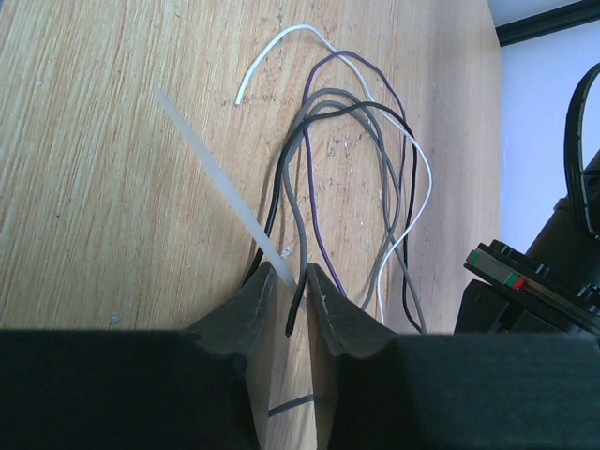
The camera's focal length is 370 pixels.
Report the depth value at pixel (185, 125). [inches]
4.8 inches.
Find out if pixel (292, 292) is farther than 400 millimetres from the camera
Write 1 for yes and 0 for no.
0
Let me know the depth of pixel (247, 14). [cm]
14.8 centimetres.
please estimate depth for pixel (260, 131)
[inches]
6.1 inches.
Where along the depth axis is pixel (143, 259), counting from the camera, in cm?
11.2 centimetres.
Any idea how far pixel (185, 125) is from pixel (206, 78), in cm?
2.3 centimetres.
